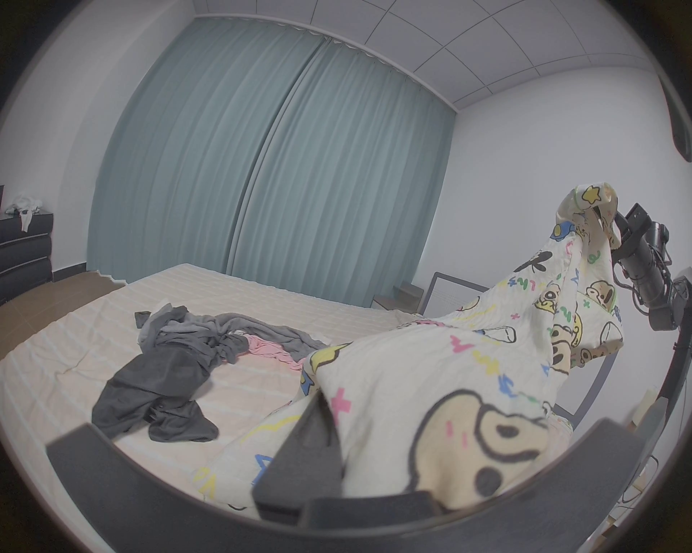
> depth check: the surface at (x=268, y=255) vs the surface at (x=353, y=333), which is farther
The surface at (x=268, y=255).
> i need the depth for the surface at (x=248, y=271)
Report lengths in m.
1.39m.
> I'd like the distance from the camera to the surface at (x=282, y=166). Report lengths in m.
1.28m.
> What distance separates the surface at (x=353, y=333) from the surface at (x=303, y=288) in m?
0.77m.
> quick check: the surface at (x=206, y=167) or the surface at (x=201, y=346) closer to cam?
The surface at (x=201, y=346).
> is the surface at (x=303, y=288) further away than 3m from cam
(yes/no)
No.
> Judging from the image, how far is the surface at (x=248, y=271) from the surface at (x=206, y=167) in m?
0.89m.
